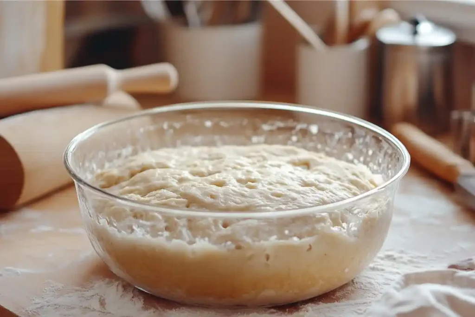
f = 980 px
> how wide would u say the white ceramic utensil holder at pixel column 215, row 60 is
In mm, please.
132
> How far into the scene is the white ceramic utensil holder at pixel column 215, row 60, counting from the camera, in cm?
129.9
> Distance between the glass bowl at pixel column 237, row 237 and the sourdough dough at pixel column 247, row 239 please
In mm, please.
8
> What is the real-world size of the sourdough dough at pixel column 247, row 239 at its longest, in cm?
25.5
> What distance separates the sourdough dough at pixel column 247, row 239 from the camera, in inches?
32.1
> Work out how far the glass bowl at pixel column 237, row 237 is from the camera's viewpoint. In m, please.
0.818
